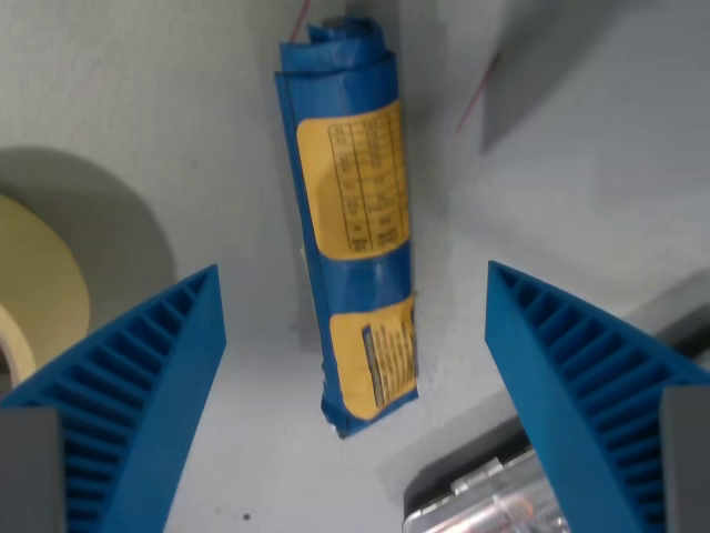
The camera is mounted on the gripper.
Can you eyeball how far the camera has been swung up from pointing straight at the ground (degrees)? about 26°
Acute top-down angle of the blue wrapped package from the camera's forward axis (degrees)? about 7°
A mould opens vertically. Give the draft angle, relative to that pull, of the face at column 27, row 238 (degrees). about 1°
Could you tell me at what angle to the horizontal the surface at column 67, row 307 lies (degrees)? about 89°
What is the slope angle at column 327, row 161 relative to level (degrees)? about 18°
